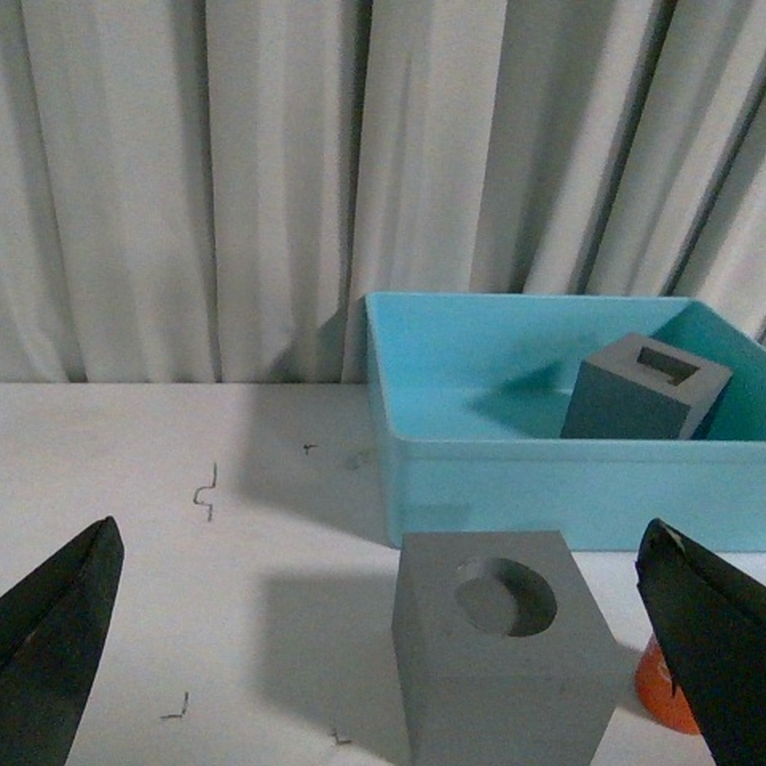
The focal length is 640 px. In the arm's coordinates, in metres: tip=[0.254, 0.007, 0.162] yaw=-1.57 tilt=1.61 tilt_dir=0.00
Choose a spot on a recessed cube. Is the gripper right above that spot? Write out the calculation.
Recessed cube: pixel (498, 647)
Where the gripper would land: below the image
Error right in the image ≈ 0.085 m
Error up in the image ≈ 0.122 m
Image right, in the arm's axes = (cos(yaw), sin(yaw)) = (cos(-1.57), sin(-1.57)) = (0.001, -1.000)
Image up, in the arm's axes = (-sin(yaw), cos(yaw)) = (1.000, 0.001)
Move = error right · image right + error up · image up = 0.085 · (0.001, -1.000) + 0.122 · (1.000, 0.001) = (0.122, -0.085) m
Goal = tip + move = (0.254, 0.007) + (0.122, -0.085) = (0.376, -0.078) m
Distance to move = √(0.122² + (-0.085)²) = 0.149 m
Lined up (within 0.02 m)? 0.149 ≥ 0.02, so no
